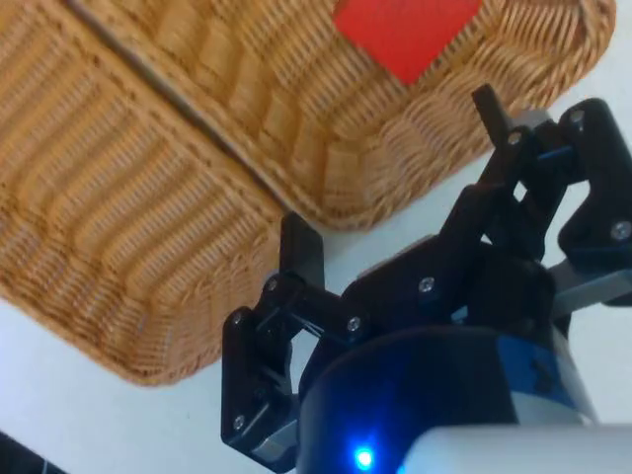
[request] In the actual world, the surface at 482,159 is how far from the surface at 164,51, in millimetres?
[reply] 204 mm
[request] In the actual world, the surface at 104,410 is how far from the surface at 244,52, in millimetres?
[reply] 386 mm
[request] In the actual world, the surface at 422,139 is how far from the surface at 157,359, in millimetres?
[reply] 257 mm
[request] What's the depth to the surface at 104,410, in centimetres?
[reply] 57.6 cm
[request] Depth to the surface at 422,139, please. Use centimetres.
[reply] 35.5 cm
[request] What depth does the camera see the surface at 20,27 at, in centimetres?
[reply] 35.8 cm
